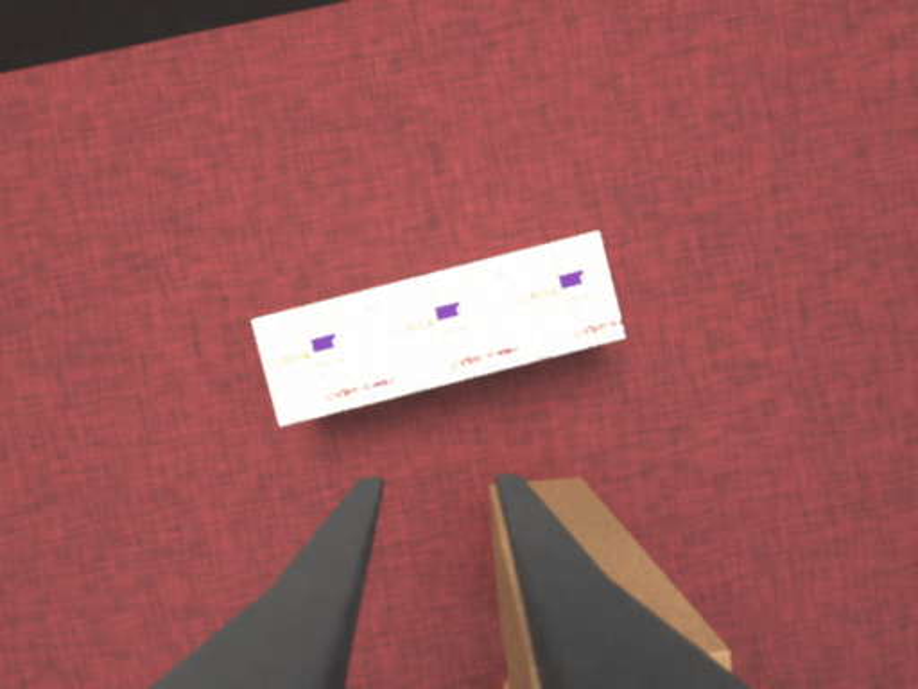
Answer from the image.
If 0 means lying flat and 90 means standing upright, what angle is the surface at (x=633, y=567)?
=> Approximately 90°.
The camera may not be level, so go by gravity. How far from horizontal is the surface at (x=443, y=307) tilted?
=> Approximately 0°.
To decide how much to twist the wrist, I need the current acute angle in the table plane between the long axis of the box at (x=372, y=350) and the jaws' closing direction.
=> Approximately 14°.
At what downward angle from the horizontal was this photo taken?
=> Approximately 88°.
